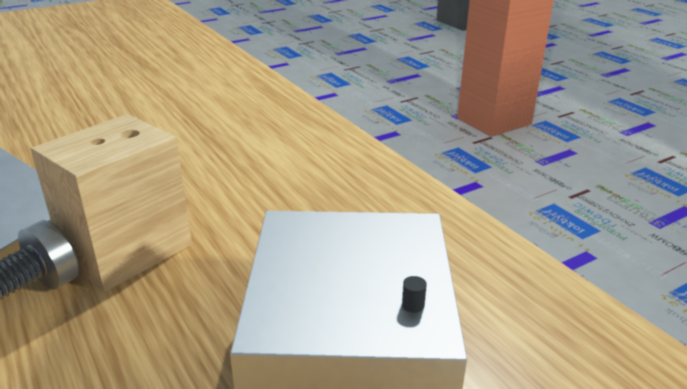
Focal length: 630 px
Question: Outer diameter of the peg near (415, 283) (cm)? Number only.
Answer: 1.0

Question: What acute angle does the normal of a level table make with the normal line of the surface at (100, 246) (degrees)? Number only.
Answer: 90

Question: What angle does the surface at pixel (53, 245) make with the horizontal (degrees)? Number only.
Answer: 47

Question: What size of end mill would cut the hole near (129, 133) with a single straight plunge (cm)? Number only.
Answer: 1.1

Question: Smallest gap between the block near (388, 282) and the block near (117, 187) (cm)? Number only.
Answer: 7.4

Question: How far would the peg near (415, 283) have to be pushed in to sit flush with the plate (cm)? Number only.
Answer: 1.1

